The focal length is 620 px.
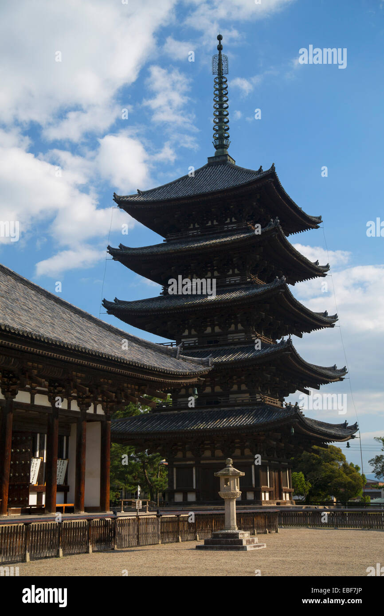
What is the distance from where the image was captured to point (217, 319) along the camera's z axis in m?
39.6

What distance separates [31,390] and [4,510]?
379 centimetres

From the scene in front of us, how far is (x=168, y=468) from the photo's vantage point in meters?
37.9

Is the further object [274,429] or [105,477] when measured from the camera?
[274,429]

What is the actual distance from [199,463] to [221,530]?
15462mm

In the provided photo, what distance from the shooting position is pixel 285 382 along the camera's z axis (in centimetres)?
4103

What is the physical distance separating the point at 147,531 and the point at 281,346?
14707 mm

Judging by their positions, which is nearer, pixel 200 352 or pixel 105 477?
pixel 105 477

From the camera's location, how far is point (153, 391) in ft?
84.6

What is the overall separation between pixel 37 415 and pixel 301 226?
2977 cm

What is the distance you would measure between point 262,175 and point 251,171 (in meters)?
4.49

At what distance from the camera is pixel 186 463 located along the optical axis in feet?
123

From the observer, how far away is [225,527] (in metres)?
21.9

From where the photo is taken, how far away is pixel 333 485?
66.4m

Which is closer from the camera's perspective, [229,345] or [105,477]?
[105,477]

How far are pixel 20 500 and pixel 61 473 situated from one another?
2.25 m

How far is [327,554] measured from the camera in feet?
63.9

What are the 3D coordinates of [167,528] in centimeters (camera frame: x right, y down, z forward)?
(-93, 850, 2402)

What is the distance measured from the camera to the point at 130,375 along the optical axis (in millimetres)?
22750

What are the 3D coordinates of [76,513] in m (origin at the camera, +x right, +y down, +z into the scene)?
(-4.08, 7.29, 22.06)
